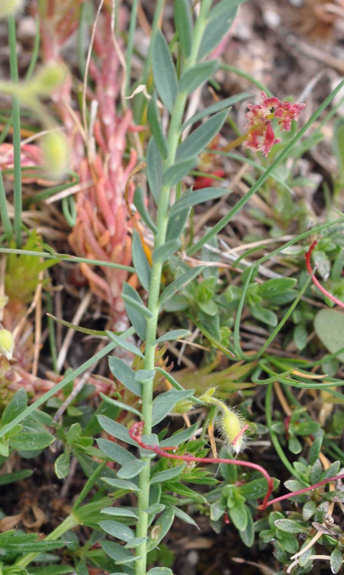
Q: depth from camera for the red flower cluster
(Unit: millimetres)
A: The camera is 157 mm from the red flower cluster.
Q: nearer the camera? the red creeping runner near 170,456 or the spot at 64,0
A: I'd say the red creeping runner near 170,456.
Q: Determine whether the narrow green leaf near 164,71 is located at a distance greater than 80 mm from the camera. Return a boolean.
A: True
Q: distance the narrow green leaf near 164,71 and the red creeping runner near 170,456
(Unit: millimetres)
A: Best guess: 66 mm.
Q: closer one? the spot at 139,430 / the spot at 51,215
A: The spot at 139,430.
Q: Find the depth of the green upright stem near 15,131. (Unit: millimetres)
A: 152 mm.
